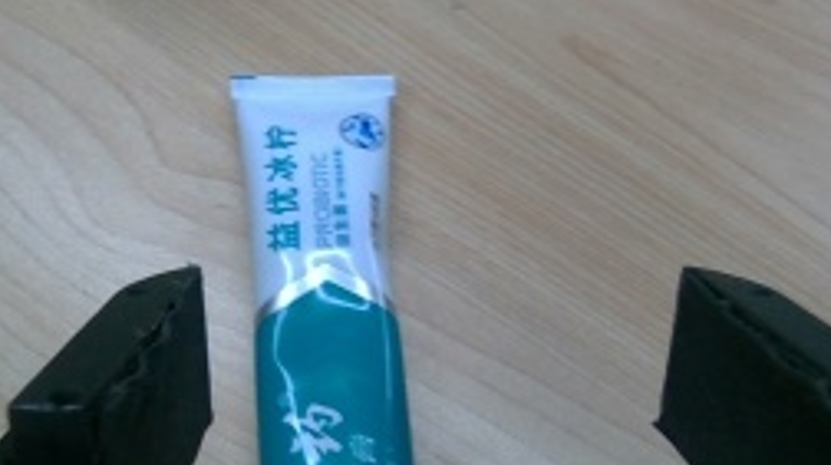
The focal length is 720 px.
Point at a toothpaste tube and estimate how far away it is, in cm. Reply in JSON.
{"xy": [314, 120], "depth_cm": 19.2}
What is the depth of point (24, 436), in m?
0.065
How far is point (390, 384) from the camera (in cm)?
16.4
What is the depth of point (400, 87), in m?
0.214
